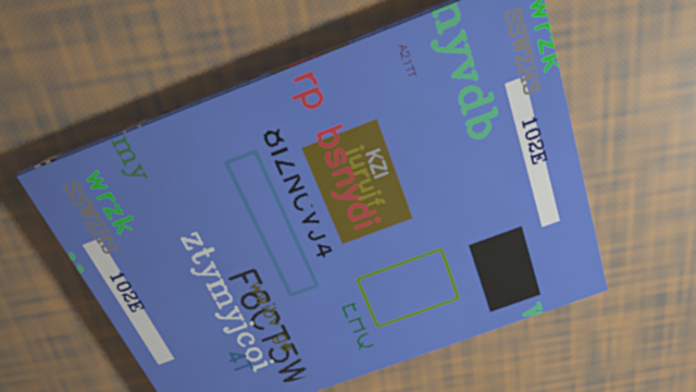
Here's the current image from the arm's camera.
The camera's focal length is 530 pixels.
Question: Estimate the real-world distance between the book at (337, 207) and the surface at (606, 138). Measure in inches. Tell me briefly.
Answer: Looks like 4.8 inches.

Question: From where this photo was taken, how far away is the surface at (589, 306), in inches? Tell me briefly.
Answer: 10.5 inches from the camera.

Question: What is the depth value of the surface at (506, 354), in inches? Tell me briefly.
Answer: Close to 10.8 inches.

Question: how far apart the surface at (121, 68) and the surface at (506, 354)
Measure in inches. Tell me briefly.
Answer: Roughly 8.9 inches in a straight line.

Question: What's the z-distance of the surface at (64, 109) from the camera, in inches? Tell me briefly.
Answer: The surface at (64, 109) sits about 8.5 inches away.

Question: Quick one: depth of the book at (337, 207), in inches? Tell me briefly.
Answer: I'd say 8.9 inches.

